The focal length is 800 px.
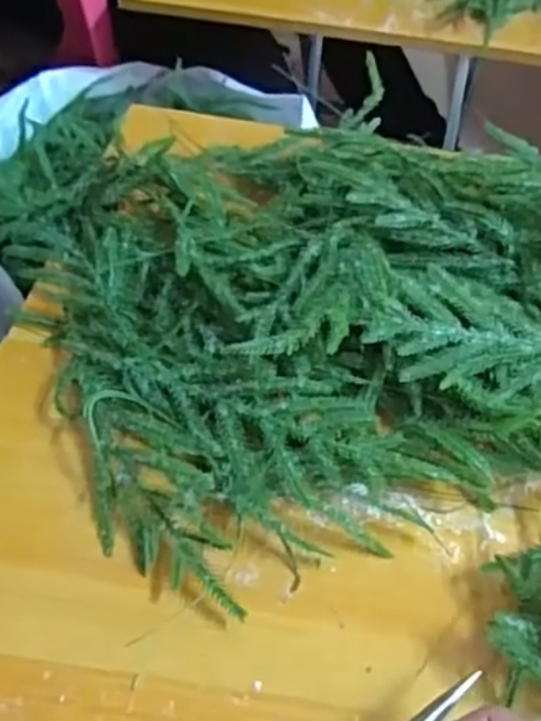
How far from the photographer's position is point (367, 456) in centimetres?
50.0

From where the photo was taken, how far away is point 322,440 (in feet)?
1.650

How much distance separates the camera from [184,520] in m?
0.480

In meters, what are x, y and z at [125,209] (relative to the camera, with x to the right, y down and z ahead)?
(-0.120, -0.126, 0.683)

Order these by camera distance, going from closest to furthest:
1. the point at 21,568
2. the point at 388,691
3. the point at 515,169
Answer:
the point at 388,691
the point at 21,568
the point at 515,169

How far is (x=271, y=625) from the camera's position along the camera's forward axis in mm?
476

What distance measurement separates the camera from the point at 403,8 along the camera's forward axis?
894 mm

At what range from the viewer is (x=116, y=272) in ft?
2.003

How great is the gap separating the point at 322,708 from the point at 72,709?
0.138 meters

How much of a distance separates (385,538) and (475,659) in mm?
91

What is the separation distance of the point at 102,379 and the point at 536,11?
26.53 inches

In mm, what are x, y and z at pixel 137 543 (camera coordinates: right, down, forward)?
(-81, 113, 500)

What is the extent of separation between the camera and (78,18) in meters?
1.032

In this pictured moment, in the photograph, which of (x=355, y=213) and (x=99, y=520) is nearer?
(x=99, y=520)

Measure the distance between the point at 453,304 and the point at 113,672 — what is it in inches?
12.11

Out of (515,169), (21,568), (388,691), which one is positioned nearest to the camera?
(388,691)

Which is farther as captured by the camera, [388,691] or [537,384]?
[537,384]

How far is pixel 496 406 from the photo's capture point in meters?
0.513

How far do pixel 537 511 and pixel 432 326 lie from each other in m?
0.141

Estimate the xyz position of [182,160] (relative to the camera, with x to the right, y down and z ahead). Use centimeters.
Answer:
(-7.6, -17.5, 70.9)

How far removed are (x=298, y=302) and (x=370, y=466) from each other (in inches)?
4.76

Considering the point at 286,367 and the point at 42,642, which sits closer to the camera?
the point at 42,642

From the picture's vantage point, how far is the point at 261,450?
50.8 centimetres
